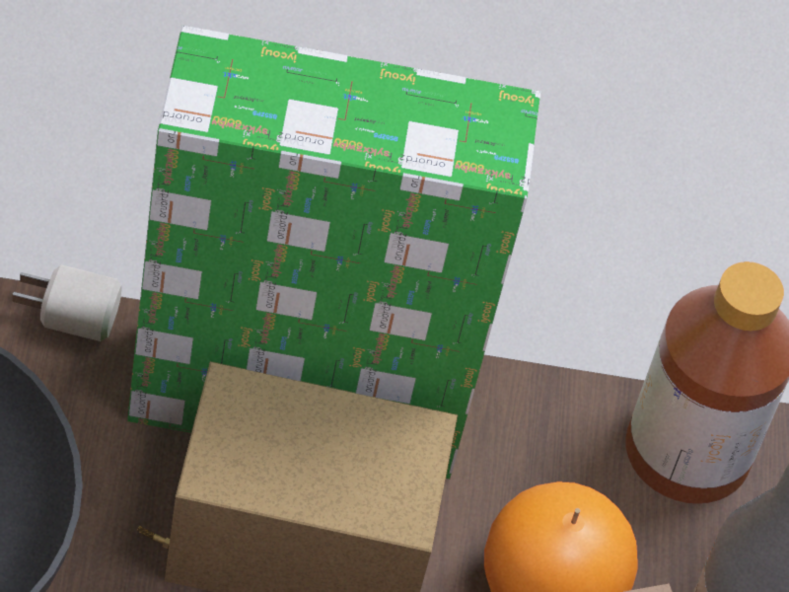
Which one is farther, camera-wise: the box at <326, 225> or pixel <699, 159>? pixel <699, 159>
Which one is farther, camera-wise: pixel <20, 263> or the charger at <75, 301>? pixel <20, 263>
From the camera, how far is the bolt at <155, 537> (feet)? Round it. 4
Pixel <388, 379> is how far from the camera (feet)? Round it. 4
Give me the depth of pixel <6, 364>. [feet] Round it. 4
Where along the depth axis is pixel <175, 523>, counting from the camera (feet)? Round it. 4
Camera distance of pixel <452, 354> (feet)? Round it. 4
